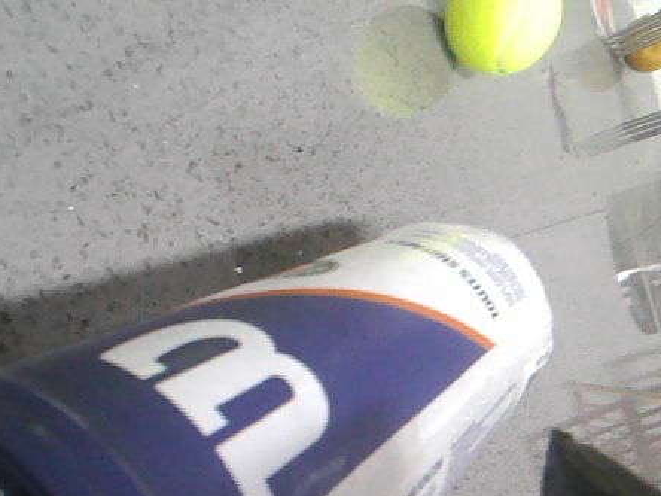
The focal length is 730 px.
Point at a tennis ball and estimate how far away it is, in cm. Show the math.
Location: (495, 36)
Endpoints: (447, 37), (554, 37)
Size in the image = 554 - 447 = 107 px
Physical size ≈ 6.1 cm
Distance = focal length × physical size / size in the image = 730 × 6.1 / 107 = 41.6 cm
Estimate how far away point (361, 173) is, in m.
0.313
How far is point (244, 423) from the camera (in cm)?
11.2
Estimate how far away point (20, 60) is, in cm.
17.8
